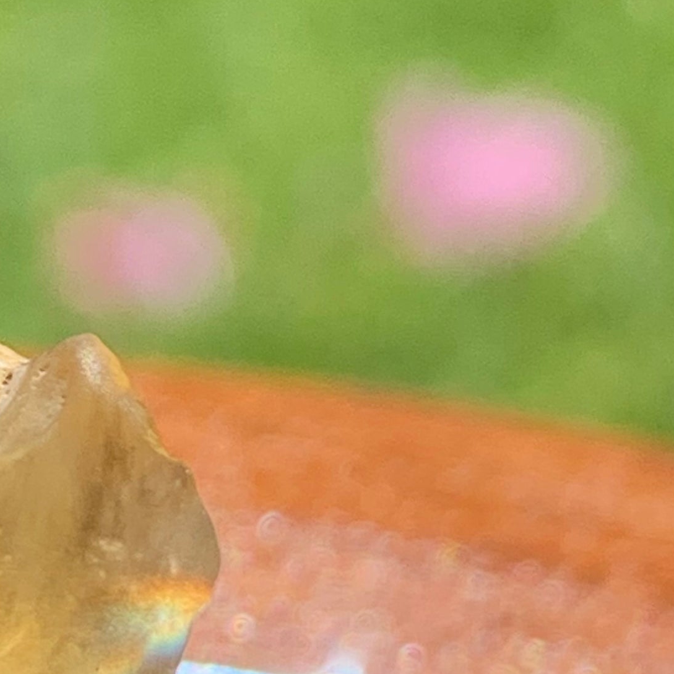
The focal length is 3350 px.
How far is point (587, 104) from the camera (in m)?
0.809
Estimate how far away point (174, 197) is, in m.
0.808
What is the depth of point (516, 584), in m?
0.487
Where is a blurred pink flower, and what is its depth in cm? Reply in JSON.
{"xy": [487, 173], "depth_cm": 81.3}
